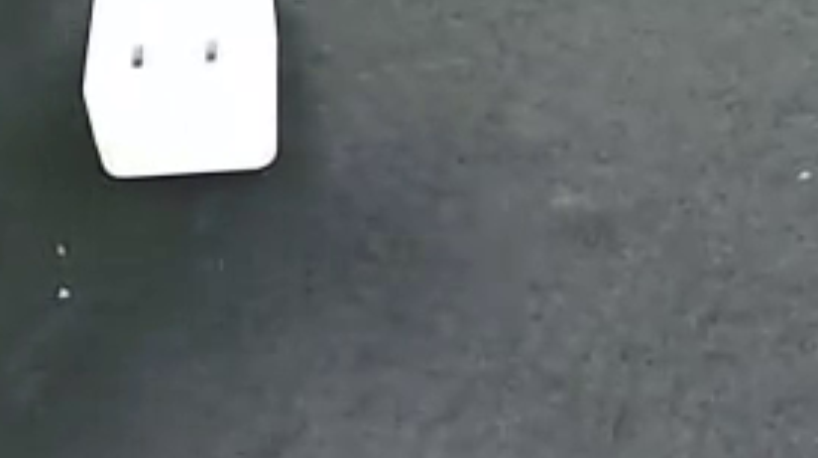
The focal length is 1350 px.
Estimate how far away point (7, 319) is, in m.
0.22
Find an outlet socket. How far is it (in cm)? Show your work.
Position in the image: (182, 40)
Edges: (87, 40), (275, 40)
Span in the image = 275 - 87 = 188 px
True span ~ 3.1 cm
Distance from the camera = focal length * true span / span in the image = 1350 * 3.1 / 188 = 22.3 cm
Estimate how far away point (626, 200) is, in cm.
22.0
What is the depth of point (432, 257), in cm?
21.7
